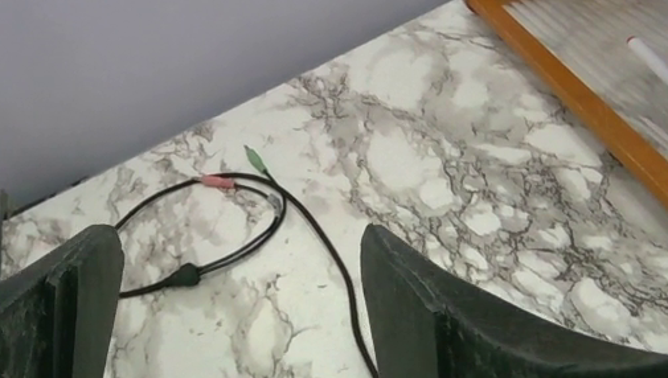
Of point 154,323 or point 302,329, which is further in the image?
point 154,323

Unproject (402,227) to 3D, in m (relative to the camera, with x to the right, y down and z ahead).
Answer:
(0.047, 0.027, 0.419)

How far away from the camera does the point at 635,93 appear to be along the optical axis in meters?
0.461

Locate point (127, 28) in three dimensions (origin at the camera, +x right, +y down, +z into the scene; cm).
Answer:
(-21.2, -16.5, 56.2)

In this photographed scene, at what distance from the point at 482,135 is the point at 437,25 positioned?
0.201 metres

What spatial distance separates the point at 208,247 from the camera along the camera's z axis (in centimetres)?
45.2

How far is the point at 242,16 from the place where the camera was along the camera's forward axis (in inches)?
24.09

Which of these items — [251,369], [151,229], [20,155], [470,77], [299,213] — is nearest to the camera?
[251,369]

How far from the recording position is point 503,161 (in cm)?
44.6

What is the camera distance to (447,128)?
490mm

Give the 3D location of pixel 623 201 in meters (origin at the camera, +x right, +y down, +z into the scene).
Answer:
(0.183, 0.008, 0.393)

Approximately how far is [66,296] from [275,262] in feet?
1.062

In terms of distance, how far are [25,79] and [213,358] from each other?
1.194ft

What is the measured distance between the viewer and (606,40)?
52.1cm

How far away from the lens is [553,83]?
463 millimetres

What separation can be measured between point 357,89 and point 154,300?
28.2cm

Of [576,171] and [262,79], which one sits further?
[262,79]

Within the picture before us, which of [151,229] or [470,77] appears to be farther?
[470,77]

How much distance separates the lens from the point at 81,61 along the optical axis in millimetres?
558

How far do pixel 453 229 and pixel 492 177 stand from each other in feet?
0.184

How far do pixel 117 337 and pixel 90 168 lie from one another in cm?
28.2

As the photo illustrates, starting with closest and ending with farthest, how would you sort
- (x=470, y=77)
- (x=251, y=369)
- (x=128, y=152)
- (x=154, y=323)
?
(x=251, y=369)
(x=154, y=323)
(x=470, y=77)
(x=128, y=152)

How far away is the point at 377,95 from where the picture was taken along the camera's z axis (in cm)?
55.2
